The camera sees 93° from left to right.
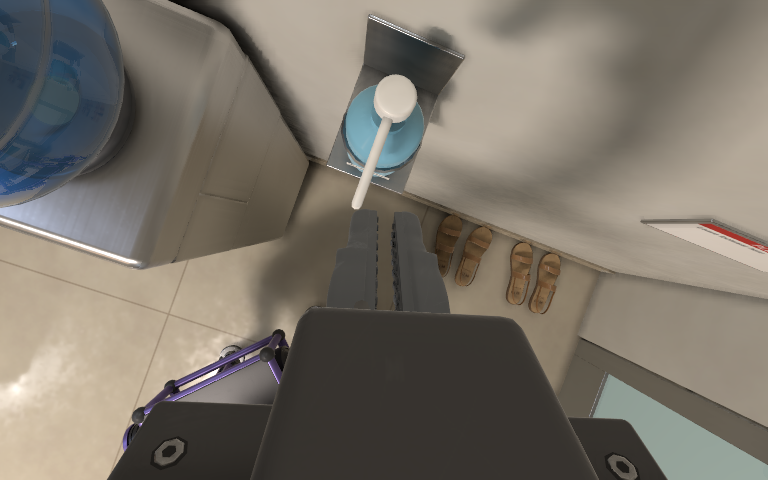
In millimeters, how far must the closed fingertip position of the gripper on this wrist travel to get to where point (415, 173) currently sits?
842

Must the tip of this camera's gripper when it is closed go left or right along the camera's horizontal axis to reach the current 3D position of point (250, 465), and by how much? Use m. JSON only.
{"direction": "left", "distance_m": 0.019}

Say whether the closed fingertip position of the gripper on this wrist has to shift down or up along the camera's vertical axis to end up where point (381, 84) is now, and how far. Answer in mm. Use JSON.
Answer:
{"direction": "up", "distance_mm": 108}

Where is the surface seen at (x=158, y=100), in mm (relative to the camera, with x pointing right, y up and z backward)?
(-270, 167, -436)

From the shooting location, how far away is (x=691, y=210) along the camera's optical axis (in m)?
0.53

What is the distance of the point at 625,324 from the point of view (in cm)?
133.8

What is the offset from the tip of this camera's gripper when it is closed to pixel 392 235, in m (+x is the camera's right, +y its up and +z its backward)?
(0.003, -0.004, 0.012)

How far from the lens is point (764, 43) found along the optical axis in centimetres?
22.3

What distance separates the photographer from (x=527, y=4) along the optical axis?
0.26 metres

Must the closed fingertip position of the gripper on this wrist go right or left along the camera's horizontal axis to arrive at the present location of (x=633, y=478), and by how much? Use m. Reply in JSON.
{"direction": "right", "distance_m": 0.037}

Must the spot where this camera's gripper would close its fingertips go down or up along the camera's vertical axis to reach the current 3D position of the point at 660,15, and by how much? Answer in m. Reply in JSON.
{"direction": "up", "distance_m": 0.136}

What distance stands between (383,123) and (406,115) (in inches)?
0.72

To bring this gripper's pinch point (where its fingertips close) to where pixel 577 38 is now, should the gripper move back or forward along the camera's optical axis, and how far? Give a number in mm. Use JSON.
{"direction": "forward", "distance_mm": 107}

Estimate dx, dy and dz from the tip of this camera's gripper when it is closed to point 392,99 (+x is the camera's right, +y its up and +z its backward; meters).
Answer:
(0.006, 0.098, -0.101)

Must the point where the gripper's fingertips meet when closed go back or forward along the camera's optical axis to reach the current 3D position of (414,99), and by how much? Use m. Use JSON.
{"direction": "forward", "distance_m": 0.102}

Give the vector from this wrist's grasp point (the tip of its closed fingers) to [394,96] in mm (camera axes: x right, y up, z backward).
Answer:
(8, 100, -101)

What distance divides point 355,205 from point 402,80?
0.10 meters

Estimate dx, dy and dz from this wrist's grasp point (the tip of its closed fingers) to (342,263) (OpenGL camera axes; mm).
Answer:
(-14, -14, 47)

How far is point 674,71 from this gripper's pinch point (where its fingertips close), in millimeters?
270
